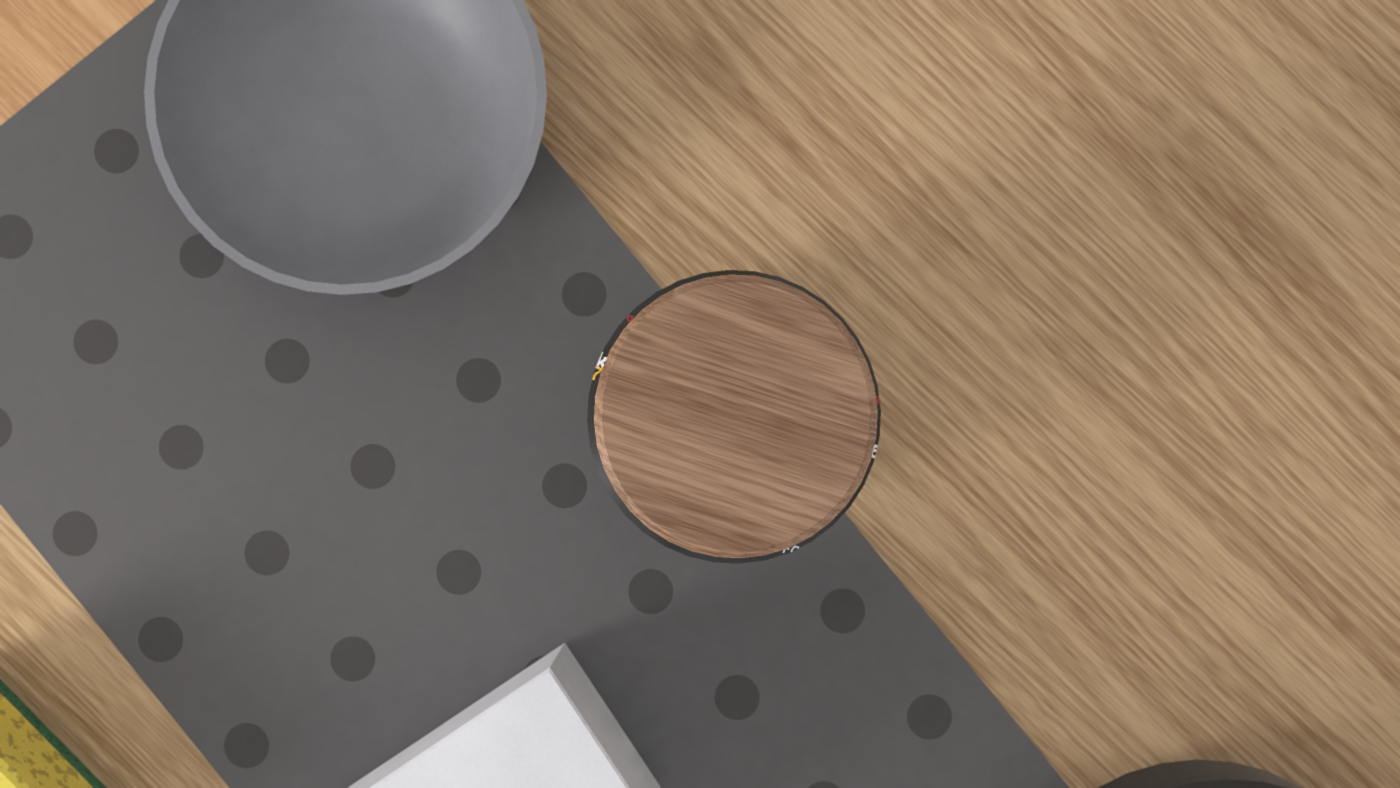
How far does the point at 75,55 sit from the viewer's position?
127.1 centimetres

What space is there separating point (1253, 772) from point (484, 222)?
289 mm

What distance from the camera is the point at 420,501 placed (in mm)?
491

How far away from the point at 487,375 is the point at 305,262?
0.218 ft

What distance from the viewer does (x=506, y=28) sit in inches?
18.58

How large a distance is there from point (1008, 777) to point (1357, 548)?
0.438 ft

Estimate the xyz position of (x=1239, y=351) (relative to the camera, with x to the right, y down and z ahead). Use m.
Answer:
(0.173, -0.014, 0.493)

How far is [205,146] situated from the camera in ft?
1.56

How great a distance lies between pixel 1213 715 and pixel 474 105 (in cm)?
30.5

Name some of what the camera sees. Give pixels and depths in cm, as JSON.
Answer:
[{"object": "bowl", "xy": [345, 131], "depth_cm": 48.9}]

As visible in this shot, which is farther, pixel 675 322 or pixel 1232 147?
pixel 1232 147

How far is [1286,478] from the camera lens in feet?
1.61

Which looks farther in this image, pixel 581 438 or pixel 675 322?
pixel 581 438

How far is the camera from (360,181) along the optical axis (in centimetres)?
48.9

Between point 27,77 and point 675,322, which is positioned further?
point 27,77

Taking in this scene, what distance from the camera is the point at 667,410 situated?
362 millimetres

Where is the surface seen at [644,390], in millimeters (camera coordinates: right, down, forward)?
(-13, -1, 362)

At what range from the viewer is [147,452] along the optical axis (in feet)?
1.61
